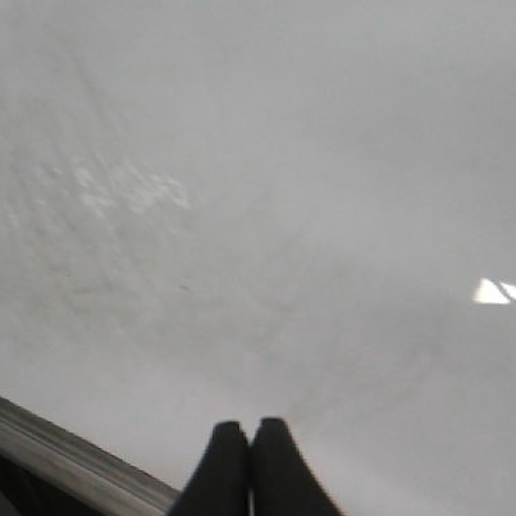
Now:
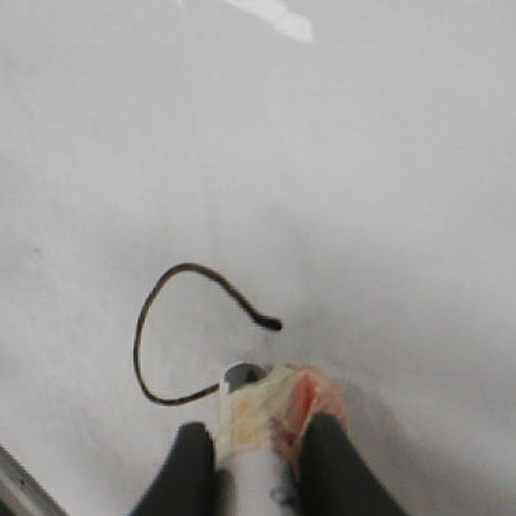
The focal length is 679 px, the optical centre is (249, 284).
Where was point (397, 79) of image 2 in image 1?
out of view
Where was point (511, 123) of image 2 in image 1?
out of view
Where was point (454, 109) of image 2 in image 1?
out of view
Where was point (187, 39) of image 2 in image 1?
out of view
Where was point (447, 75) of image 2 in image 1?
out of view
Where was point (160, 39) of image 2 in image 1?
out of view
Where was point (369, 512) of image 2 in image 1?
on the gripper
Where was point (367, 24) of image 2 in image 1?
out of view
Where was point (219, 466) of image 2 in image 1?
on the gripper
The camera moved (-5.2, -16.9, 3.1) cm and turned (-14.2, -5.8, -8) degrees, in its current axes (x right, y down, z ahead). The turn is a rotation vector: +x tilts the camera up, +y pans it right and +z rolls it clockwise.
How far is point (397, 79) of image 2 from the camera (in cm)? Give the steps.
Match in image 1: out of view, so can't triangulate
Depth by eye ≈ 16.8 cm
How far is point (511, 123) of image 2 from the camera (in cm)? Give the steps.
Match in image 1: out of view, so can't triangulate
Depth by eye ≈ 15.7 cm
